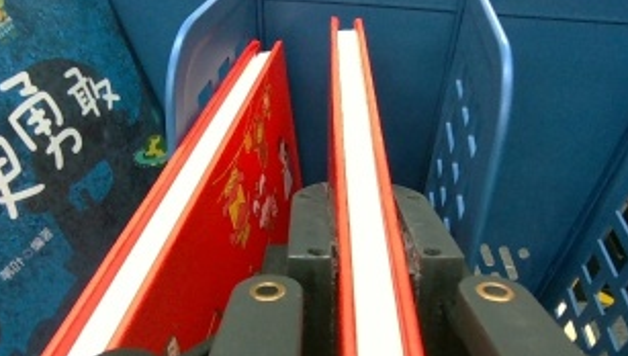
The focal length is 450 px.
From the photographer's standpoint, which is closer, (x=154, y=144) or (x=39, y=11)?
(x=39, y=11)

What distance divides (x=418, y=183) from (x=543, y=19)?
89mm

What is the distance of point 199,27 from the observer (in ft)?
0.411

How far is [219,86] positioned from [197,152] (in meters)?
0.037

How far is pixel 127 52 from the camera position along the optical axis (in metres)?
0.198

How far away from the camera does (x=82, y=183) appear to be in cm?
17.2

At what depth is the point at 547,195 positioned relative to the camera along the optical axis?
0.216m

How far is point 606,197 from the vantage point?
0.201 metres

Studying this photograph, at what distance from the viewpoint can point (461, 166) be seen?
14.4 cm

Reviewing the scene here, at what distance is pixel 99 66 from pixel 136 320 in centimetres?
14.7

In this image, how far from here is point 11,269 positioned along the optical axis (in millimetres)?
144

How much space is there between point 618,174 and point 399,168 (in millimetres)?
96

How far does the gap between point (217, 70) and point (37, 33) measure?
69 mm

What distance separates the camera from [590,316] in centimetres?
20.3

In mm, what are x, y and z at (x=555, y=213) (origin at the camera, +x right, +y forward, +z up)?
(122, 221, -18)

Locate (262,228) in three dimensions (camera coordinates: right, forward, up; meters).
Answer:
(-0.017, 0.150, -0.017)

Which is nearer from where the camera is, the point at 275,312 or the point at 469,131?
the point at 275,312

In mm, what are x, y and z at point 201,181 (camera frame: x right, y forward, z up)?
(-23, 92, -1)

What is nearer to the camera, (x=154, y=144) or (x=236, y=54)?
(x=236, y=54)

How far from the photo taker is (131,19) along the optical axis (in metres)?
0.194

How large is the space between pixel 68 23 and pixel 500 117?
157mm

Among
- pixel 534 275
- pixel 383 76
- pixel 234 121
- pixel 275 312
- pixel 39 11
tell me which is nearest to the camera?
pixel 275 312

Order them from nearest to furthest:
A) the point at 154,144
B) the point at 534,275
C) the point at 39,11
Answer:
the point at 39,11 → the point at 154,144 → the point at 534,275
